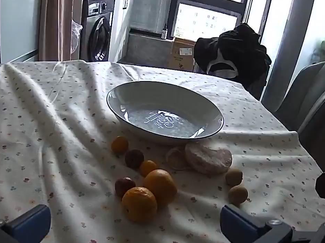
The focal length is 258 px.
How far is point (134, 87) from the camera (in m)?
0.49
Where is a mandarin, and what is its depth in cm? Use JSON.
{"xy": [139, 204], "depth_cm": 26.1}
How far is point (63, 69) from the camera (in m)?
0.62
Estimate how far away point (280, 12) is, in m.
1.46
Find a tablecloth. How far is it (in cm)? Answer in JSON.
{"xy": [8, 157], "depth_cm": 32.7}
